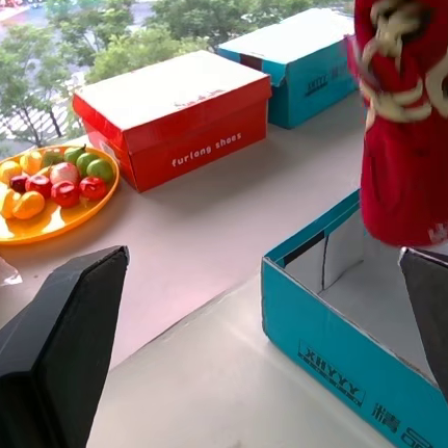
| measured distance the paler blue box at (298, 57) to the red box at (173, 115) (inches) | 7.3 |
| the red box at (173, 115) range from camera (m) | 0.445 |
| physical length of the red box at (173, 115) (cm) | 22.1 |
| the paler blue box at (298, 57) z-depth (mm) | 509 |
